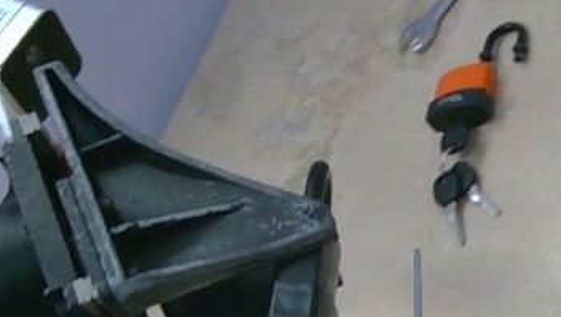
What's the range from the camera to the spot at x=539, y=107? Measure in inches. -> 17.1 inches
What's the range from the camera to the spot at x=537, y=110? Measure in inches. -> 17.1 inches
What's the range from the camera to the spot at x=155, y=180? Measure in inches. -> 10.9 inches
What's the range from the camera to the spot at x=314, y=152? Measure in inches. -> 23.5 inches
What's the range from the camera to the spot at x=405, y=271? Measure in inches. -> 17.7 inches
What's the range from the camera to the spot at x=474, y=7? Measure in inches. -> 21.2 inches
